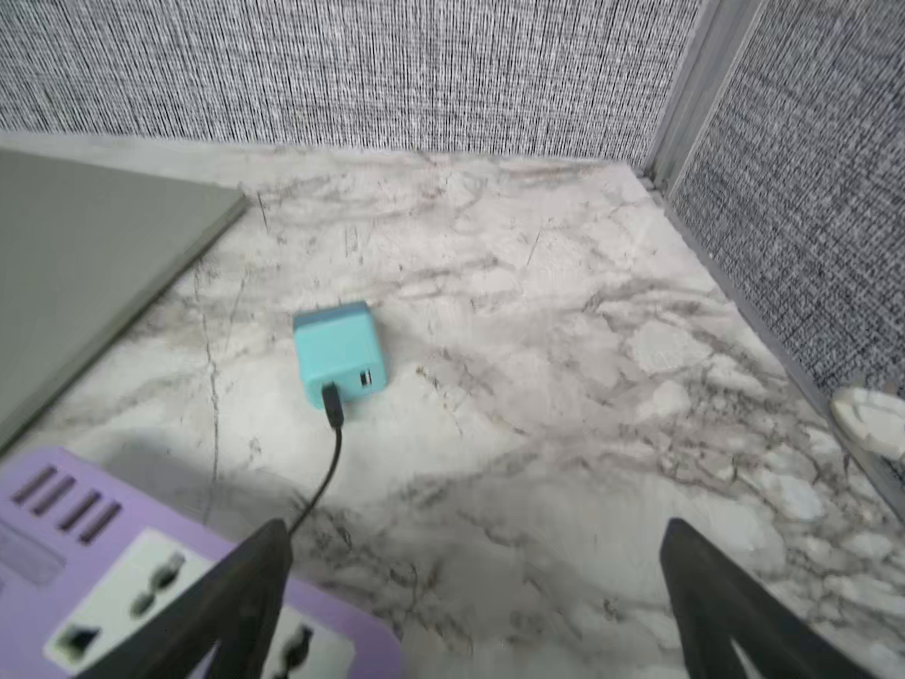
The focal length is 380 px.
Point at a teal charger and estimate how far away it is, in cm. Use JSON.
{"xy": [339, 353], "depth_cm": 18.8}
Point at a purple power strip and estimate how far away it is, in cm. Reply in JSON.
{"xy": [125, 565], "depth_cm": 12.4}
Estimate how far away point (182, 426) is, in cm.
18.4
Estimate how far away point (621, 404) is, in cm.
21.9
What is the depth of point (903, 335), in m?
0.26
